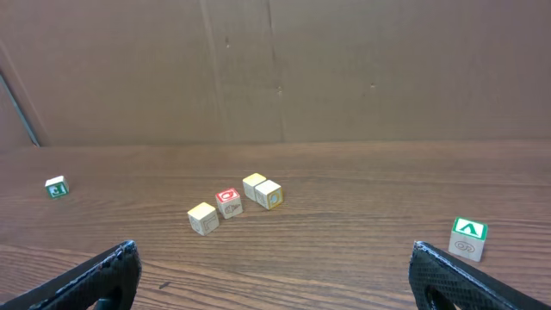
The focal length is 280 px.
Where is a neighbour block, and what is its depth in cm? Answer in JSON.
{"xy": [201, 214], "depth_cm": 38.2}
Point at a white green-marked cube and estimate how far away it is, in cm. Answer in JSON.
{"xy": [469, 231], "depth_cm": 28.6}
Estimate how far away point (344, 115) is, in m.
0.59
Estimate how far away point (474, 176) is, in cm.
42.8
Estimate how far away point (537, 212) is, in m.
0.34
